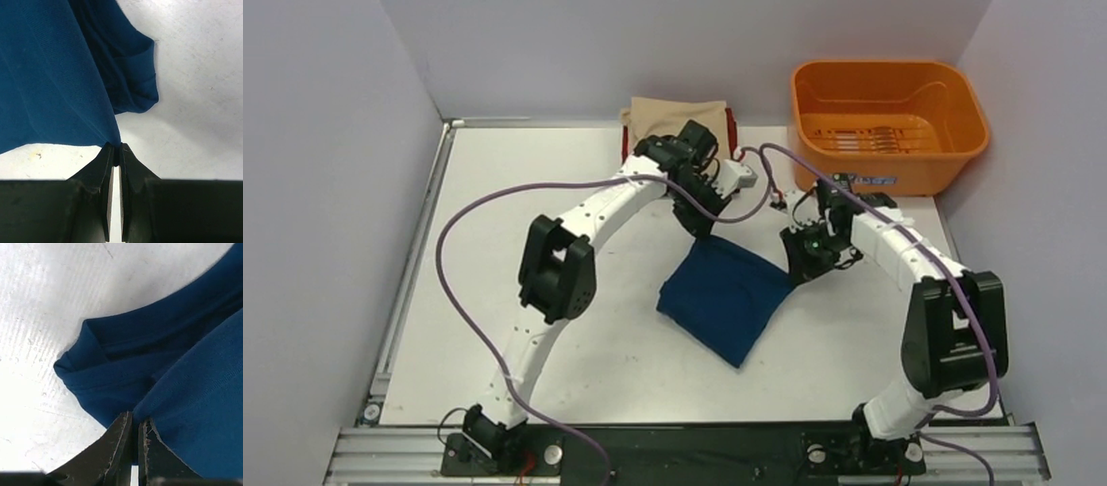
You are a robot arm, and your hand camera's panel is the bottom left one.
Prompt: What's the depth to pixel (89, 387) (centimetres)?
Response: 19.8 cm

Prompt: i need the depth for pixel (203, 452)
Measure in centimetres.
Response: 19.9 cm

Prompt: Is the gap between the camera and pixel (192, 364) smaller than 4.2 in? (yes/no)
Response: no

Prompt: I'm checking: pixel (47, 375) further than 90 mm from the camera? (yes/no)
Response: yes

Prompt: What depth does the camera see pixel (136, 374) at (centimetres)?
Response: 19.7 cm

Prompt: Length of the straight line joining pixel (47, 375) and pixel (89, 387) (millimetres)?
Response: 30 mm

